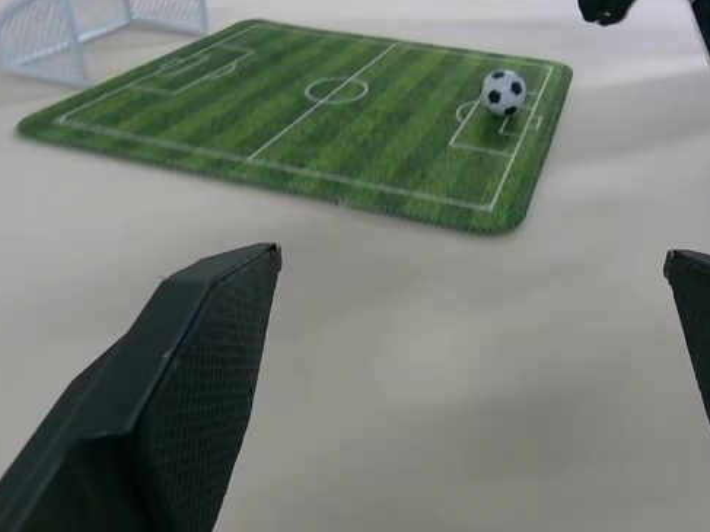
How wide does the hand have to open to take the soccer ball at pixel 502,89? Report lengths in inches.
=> Roughly 0.8 inches.
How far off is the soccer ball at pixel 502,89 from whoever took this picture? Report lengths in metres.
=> Roughly 0.276 metres.
